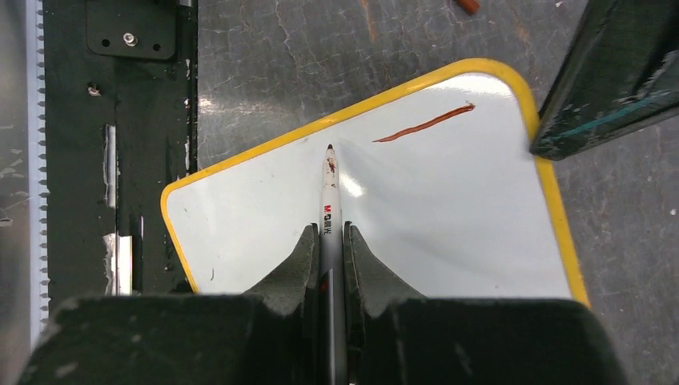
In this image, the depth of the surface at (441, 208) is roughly 18 cm.
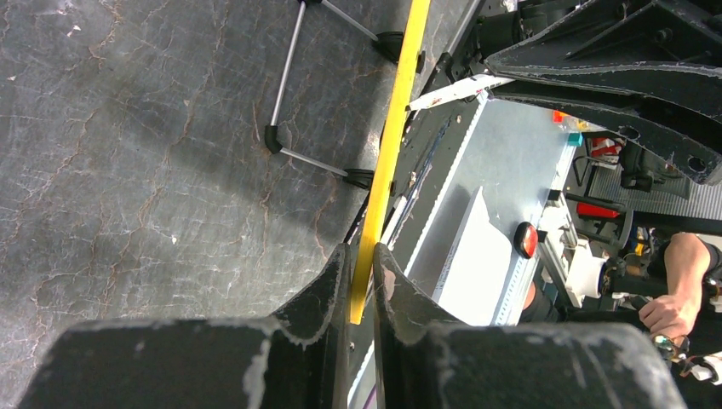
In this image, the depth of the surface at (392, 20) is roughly 43 cm.
